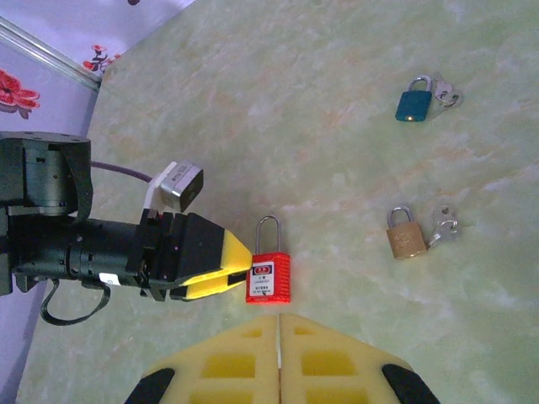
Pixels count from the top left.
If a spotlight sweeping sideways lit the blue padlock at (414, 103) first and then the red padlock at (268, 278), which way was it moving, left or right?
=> Left
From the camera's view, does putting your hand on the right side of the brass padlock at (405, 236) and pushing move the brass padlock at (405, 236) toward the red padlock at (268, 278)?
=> Yes
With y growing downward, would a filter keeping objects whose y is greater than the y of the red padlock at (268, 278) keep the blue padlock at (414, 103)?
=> No
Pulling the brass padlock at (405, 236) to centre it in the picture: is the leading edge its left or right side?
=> Left
